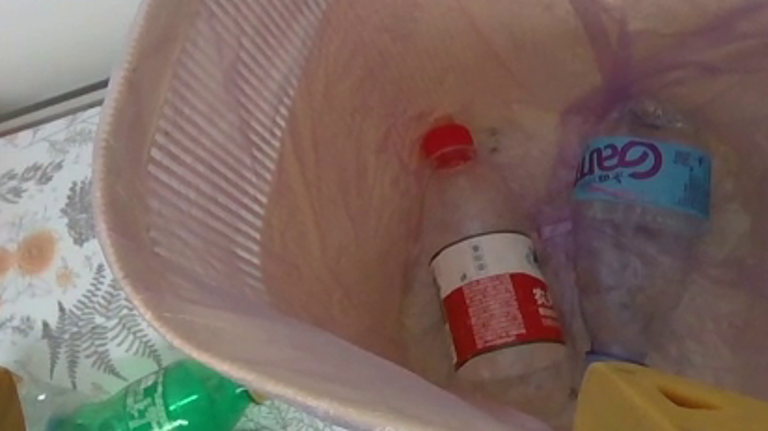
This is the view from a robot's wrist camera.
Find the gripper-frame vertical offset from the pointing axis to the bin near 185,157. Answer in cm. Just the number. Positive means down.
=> 4.8
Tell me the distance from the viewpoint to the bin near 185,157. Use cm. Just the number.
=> 25.6
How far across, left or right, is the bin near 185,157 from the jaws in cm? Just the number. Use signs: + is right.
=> -3.9
